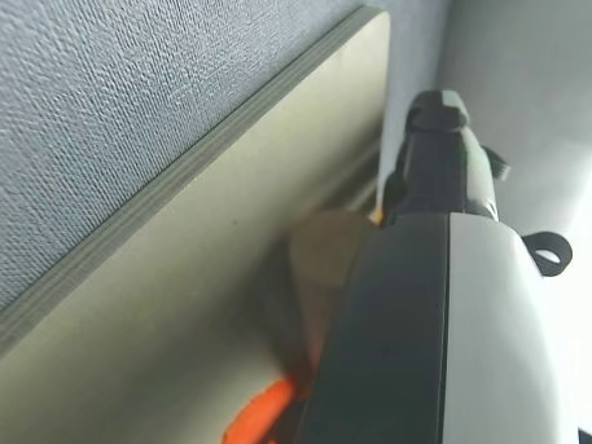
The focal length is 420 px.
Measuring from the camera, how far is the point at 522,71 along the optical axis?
0.661 feet

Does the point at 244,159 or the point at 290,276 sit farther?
the point at 290,276

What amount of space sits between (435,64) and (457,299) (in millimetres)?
185

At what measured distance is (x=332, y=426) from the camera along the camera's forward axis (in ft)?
0.18

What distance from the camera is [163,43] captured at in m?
0.07

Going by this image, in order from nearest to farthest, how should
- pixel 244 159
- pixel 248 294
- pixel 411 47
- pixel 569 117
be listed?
pixel 244 159 → pixel 248 294 → pixel 411 47 → pixel 569 117

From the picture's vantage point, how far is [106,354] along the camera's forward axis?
7.9 centimetres

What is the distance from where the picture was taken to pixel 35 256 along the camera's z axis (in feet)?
0.22

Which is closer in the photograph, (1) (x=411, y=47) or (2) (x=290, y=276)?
(2) (x=290, y=276)

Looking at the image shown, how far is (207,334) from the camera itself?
104mm

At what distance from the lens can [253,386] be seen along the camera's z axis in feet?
0.46

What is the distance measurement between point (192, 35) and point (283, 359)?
10.9 centimetres

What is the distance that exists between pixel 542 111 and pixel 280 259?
17.5 centimetres

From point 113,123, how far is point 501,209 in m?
0.25

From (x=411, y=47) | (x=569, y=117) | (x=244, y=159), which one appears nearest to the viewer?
(x=244, y=159)

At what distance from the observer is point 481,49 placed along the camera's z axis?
208 millimetres

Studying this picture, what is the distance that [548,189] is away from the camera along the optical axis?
0.775 ft

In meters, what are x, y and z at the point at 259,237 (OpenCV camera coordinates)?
(-0.009, 0.004, 0.110)

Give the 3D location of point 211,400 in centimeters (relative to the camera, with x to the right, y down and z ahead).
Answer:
(-2.3, 4.9, 11.7)

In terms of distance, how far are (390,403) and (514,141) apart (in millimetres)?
220

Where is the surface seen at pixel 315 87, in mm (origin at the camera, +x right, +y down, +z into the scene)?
(5, -33, 108)

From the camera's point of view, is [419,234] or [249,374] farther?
[249,374]

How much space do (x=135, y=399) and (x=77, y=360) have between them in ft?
0.07
